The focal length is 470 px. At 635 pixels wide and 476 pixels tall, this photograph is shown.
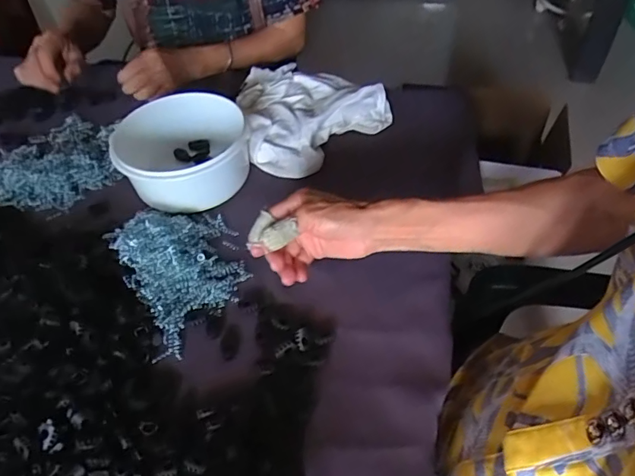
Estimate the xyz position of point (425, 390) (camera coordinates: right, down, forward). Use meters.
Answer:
(0.096, 0.135, 0.415)

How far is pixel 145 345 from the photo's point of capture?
44.5 cm

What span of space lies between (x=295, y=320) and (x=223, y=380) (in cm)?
9.0

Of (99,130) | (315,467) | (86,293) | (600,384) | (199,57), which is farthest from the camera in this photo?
(199,57)

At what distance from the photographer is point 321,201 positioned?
1.451ft

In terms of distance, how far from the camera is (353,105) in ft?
2.160

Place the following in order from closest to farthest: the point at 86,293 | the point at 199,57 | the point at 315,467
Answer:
1. the point at 315,467
2. the point at 86,293
3. the point at 199,57

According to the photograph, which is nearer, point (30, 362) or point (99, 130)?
point (30, 362)

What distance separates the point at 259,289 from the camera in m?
0.496

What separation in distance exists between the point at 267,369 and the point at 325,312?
8.8 cm

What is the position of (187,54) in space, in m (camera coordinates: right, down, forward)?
(-0.209, -0.296, 0.757)

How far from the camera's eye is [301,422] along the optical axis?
1.310ft

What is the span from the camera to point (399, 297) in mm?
489

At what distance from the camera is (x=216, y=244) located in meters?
0.542

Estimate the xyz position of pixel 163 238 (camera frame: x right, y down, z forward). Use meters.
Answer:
(-0.166, 0.000, 0.506)

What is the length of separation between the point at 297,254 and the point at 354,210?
0.288 feet

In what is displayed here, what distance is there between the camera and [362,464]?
14.91 inches

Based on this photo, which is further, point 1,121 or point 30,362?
point 1,121

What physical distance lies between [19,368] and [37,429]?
56mm

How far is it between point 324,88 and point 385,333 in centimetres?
39.9

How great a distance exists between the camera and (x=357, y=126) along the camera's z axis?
0.666 meters

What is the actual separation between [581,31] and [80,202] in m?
1.899

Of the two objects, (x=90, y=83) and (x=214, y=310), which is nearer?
(x=214, y=310)
